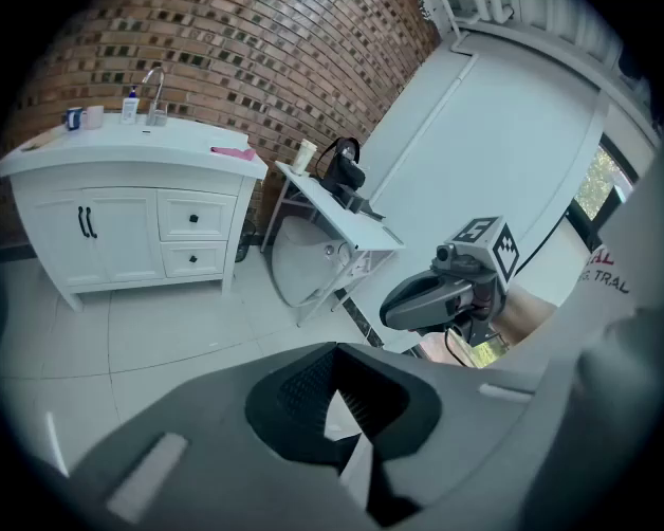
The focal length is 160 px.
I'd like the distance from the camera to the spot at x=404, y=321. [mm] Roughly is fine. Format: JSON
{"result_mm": 145}
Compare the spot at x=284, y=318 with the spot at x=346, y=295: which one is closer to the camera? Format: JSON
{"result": "spot at x=284, y=318"}
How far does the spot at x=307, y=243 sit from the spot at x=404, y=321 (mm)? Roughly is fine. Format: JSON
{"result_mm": 936}
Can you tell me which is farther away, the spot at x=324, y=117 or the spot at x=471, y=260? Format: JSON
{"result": "spot at x=324, y=117"}
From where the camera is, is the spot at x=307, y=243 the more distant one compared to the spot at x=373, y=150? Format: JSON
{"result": false}
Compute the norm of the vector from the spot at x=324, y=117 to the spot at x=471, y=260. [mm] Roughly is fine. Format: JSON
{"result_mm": 1395}
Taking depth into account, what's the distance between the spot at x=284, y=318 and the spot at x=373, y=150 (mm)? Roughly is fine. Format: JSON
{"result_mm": 1639}
